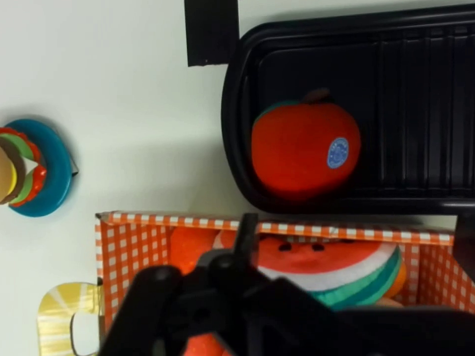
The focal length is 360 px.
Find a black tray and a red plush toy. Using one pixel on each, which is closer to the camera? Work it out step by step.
Black tray: at (449, 77), depth ≈ 28.8 cm
Red plush toy: at (306, 132), depth ≈ 25.1 cm
Depths: 25.1 < 28.8
Closer to the camera: red plush toy
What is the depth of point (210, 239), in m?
0.29
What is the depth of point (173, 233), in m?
0.31
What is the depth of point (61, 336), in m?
0.25
